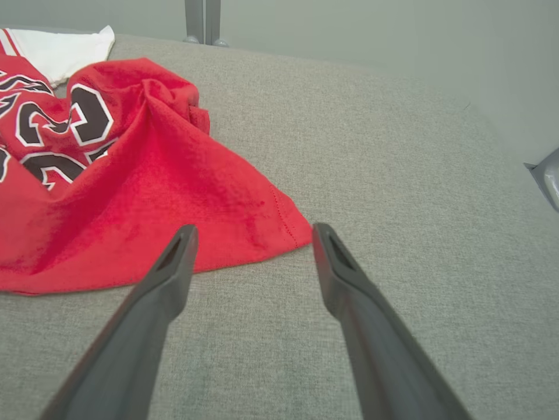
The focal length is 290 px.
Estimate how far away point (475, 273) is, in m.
0.228
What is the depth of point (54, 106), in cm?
22.5
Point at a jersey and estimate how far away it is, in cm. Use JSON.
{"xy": [75, 204], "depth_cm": 18.6}
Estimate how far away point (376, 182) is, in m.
0.264
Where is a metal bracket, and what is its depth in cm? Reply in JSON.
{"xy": [552, 175], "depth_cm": 77.2}
